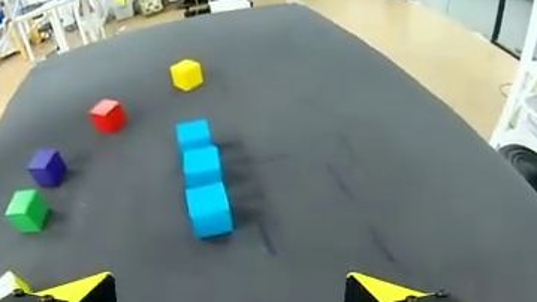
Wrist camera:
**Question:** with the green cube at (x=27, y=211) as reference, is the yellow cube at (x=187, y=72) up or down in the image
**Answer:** up

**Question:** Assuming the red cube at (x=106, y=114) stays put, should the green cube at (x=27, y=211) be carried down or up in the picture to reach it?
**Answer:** up

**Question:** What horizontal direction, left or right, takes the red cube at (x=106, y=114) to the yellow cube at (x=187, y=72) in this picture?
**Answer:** right

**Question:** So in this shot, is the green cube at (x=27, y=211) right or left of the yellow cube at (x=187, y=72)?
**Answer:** left

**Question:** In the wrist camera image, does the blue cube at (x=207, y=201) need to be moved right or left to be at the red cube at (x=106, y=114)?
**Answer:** left

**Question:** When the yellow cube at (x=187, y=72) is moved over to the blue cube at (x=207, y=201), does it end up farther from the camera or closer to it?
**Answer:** closer

